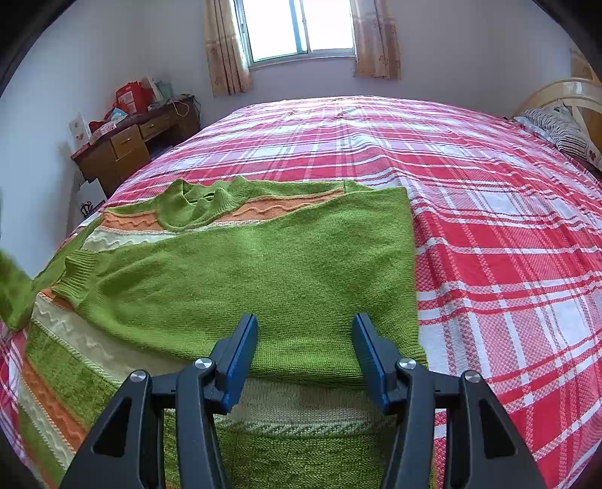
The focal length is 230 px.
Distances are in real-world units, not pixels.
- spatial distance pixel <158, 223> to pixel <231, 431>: 24.3 cm.
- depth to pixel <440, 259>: 14.1 cm.
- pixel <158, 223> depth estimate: 23.9 cm.
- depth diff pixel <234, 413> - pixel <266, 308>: -4.1 cm.
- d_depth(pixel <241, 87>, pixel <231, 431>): 146.5 cm.
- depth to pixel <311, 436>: 8.1 cm.
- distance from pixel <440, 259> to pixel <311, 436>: 13.5 cm.
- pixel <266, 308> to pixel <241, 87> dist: 213.7 cm.
